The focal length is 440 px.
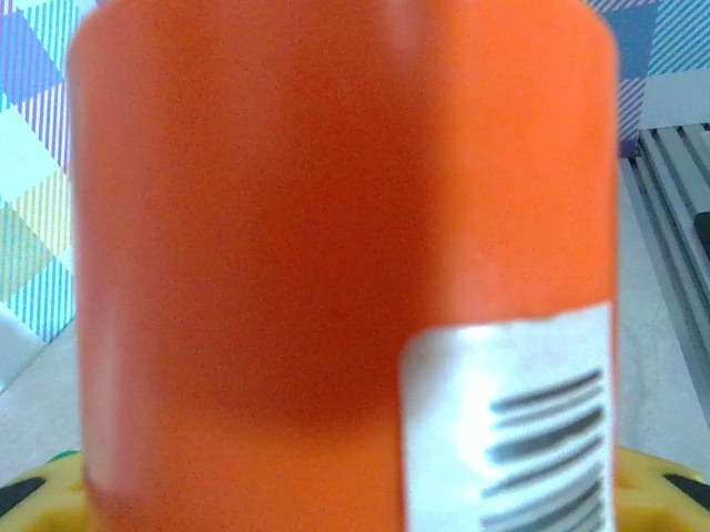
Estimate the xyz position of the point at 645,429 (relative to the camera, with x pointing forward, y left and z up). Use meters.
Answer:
(0.311, -0.214, -0.117)

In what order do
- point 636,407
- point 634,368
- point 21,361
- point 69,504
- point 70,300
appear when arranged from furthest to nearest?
point 70,300, point 21,361, point 634,368, point 636,407, point 69,504

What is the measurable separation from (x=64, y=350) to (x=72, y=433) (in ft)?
0.495

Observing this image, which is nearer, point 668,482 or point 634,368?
point 668,482

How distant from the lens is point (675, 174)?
0.523 m

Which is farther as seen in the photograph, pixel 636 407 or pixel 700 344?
pixel 700 344

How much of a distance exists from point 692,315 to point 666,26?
38.0cm

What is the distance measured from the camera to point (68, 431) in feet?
1.467

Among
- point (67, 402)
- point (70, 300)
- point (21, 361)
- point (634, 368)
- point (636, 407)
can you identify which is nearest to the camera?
point (636, 407)

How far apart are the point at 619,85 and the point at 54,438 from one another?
2.634 ft

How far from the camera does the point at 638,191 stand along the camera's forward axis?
528 mm

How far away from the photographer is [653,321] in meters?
0.375

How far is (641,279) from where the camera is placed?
0.413 m

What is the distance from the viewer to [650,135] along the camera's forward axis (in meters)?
0.597

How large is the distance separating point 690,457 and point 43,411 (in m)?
0.599

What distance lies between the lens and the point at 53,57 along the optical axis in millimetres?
599

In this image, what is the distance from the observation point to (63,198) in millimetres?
603

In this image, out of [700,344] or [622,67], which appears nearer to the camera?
[700,344]

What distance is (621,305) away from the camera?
396 mm

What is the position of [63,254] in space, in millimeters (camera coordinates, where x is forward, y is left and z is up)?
(600, 396, 18)

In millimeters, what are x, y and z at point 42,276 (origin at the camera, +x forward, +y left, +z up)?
(572, 406, -12)

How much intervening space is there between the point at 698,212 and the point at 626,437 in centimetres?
29.3

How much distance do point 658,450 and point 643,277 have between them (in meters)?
0.179
